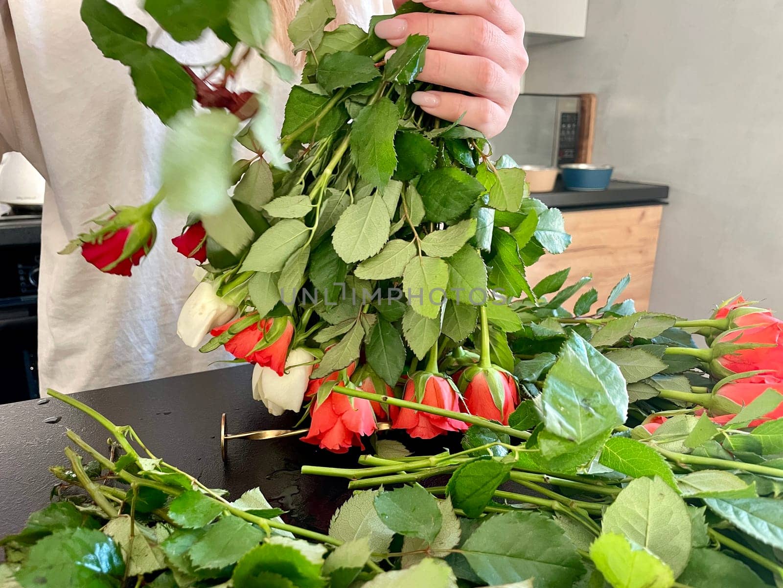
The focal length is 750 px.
> what is distance of the stainless steel appliance seen at (542, 131) to the camera
a: 1.96 metres
b: 1.02 metres
a
> The red rose seen at (255, 337) or the rose bud seen at (117, 240), farther from camera?
a: the red rose
b: the rose bud
a
> Along the viewing direction, how far away is the green rose leaf seen at (582, 392)?
a: 0.87 metres
b: 0.25 metres
c: 1.62 metres
d: 0.47 metres
d
> Of the surface at (626, 199) and the surface at (98, 95), is the latter farther from the camera?
a: Yes
b: No
b
> quick q: the surface at (678, 12) farther from cam than the surface at (167, 12)?
a: No
b: Yes
b
> How far apart, point to point, are the rose bud seen at (117, 240) and the surface at (626, 199)?
a: 0.69 metres
b: 2.91 metres
c: 1.41 metres
c
